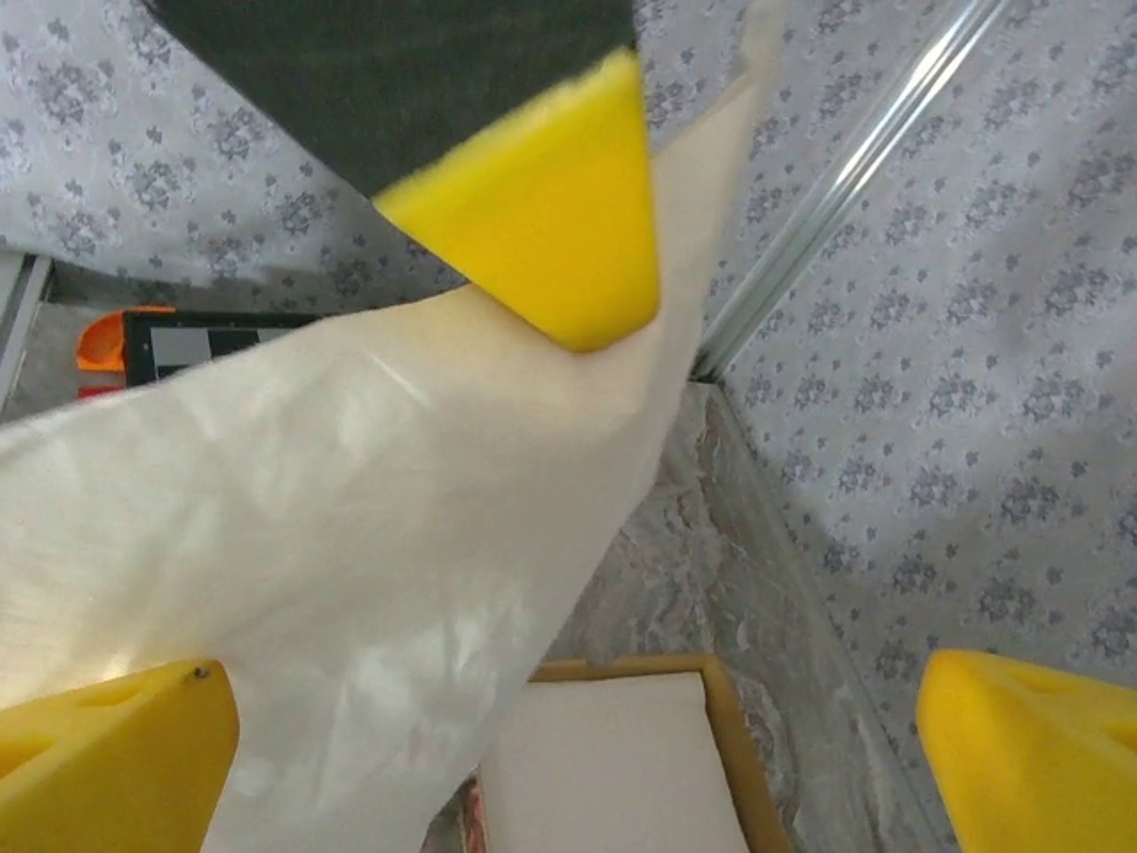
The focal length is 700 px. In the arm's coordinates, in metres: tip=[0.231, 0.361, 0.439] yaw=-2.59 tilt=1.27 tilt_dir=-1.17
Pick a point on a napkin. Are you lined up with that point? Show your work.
Napkin: pixel (338, 535)
Where the gripper would land, going straight down: below the image
Gap right in the image ≈ -0.036 m
Gap up in the image ≈ 0.018 m
Image right, in the arm's axes = (cos(yaw), sin(yaw)) = (cos(-2.59), sin(-2.59)) = (-0.852, -0.524)
Image up, in the arm's axes = (-sin(yaw), cos(yaw)) = (0.524, -0.852)
Move = gap right × image right + gap up × image up = -0.036 × (-0.852, -0.524) + 0.018 × (0.524, -0.852) = (0.040, 0.004) m
Target = tip + move = (0.231, 0.361) + (0.040, 0.004) = (0.271, 0.365) m
Length of the move = √(0.040² + 0.004²) = 0.040 m
Lined up (within 0.02 m)? 0.040 ≥ 0.02, so no
